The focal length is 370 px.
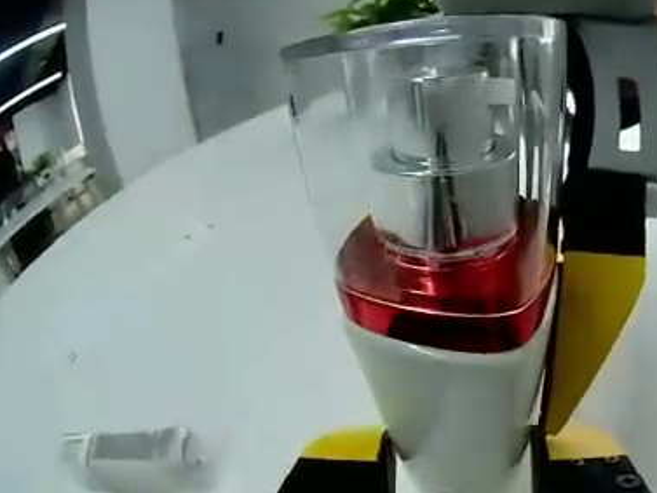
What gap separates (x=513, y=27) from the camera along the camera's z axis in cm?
4.1

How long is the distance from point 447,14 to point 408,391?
128 millimetres

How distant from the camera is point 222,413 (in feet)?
0.67

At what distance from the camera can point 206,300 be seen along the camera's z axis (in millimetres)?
309

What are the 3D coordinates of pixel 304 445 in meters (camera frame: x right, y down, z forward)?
(-0.019, 0.100, 0.172)

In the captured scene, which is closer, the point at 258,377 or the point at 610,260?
the point at 610,260

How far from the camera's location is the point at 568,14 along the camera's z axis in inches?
3.31

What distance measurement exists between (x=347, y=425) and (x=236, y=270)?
0.20 meters

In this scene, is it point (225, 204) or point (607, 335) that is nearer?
point (607, 335)

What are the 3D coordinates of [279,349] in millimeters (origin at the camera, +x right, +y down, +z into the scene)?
(-35, 65, 236)

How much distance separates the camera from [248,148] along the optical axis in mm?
753

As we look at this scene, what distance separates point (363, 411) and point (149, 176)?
2.856ft

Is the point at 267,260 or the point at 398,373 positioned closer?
the point at 398,373

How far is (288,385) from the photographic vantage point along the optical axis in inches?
8.21

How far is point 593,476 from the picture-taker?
5.5cm

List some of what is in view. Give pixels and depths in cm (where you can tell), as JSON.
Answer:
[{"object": "silver-capped bottle", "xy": [129, 453]}, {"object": "round white table", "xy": [208, 293], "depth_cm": 31.7}, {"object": "skincare bottle", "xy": [452, 276], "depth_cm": 5.6}]

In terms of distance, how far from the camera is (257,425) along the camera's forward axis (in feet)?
0.62

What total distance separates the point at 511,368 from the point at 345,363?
6.37 inches
